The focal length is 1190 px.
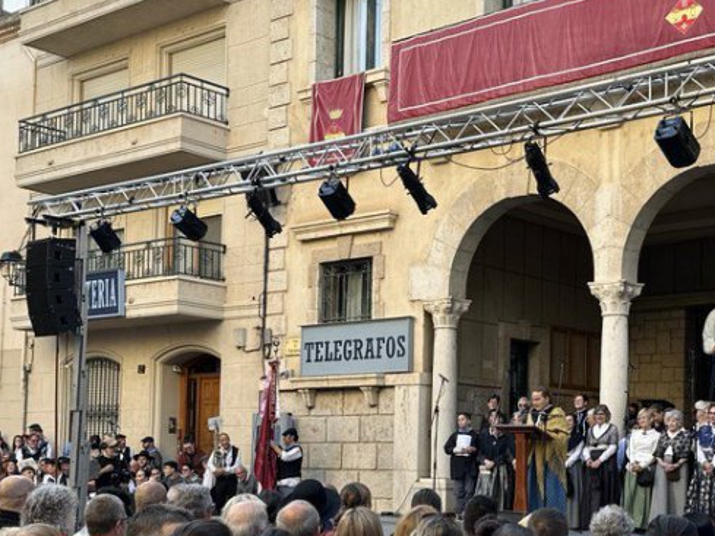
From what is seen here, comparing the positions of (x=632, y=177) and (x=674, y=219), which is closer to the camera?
(x=632, y=177)

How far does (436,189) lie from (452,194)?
0.97 ft

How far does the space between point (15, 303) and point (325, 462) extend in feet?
28.7

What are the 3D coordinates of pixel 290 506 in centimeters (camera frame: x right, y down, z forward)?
(-35, 124, 612)

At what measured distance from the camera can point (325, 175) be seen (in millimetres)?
11963

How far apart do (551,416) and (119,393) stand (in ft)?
29.8

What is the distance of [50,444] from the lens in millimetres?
20293

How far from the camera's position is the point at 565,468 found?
532 inches

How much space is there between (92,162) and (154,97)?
1432mm

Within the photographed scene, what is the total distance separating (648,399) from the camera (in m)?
17.8

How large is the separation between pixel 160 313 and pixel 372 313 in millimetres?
3877

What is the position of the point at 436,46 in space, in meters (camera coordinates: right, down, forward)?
(0.97, -2.66, 14.69)

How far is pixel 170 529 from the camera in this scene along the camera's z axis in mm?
5362

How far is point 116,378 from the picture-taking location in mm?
20387

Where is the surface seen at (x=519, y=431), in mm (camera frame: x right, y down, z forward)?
(1892, 1908, 13645)

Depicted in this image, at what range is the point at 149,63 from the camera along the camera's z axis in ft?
66.6

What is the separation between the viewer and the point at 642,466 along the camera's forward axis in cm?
1189

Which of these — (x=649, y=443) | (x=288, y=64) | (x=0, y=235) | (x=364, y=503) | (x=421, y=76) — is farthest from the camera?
(x=0, y=235)

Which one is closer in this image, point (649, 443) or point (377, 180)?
point (649, 443)

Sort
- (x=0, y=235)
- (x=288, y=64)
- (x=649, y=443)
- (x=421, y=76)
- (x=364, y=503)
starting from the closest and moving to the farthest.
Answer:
(x=364, y=503)
(x=649, y=443)
(x=421, y=76)
(x=288, y=64)
(x=0, y=235)

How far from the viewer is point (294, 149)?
12216mm

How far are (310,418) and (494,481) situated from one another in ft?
11.4

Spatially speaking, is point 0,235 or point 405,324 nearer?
point 405,324
